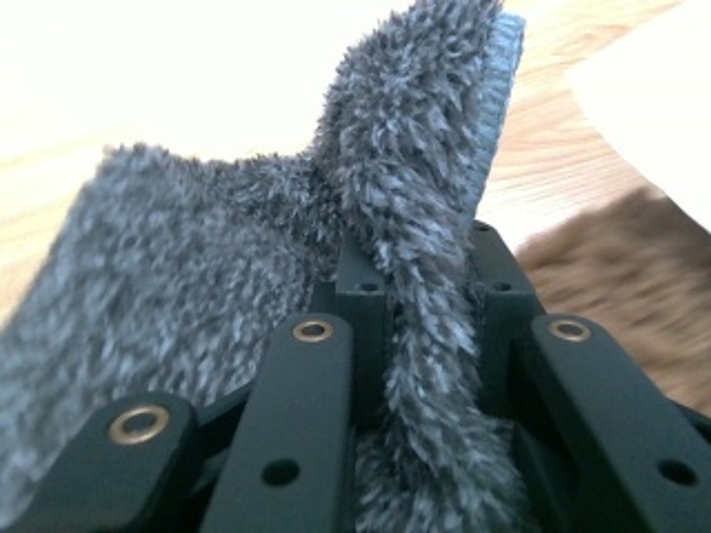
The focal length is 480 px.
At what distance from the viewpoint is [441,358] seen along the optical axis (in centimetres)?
8.3

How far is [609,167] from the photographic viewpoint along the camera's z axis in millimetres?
245

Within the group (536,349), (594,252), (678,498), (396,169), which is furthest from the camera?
(594,252)

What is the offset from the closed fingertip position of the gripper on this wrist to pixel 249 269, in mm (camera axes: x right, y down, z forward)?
(-42, 6, 36)

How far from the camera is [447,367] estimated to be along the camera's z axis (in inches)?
3.24

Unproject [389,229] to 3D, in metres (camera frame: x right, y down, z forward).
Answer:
(0.007, -0.007, 0.094)

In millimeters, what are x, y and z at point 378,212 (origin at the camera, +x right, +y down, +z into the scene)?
(5, -11, 96)

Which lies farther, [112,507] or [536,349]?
[536,349]

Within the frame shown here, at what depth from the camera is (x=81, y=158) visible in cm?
24.5

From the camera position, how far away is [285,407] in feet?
0.203

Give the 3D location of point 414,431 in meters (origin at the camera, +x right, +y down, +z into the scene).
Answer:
(0.010, 0.027, 0.079)

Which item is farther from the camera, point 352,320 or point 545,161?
point 545,161

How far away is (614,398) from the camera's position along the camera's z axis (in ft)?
0.196

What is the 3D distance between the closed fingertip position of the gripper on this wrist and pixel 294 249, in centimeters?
4.6

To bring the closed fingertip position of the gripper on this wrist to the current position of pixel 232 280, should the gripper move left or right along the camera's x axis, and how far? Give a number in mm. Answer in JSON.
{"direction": "left", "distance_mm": 46}

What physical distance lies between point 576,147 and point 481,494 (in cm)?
22.7

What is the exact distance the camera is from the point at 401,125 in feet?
0.329

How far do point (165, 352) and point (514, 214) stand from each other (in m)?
0.171

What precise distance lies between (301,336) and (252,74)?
0.234 m

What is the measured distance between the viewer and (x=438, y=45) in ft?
0.339

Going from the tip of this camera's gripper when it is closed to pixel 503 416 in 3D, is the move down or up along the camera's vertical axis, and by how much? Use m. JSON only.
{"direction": "down", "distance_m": 0.031}

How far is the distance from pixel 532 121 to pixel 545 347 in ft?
0.724

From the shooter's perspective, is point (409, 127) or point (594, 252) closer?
point (409, 127)

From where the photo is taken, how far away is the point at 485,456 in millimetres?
76

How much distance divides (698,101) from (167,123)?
29.9 cm

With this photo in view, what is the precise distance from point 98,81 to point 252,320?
21.2 centimetres

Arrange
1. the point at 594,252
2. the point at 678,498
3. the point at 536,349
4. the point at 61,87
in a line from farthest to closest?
the point at 61,87 → the point at 594,252 → the point at 536,349 → the point at 678,498
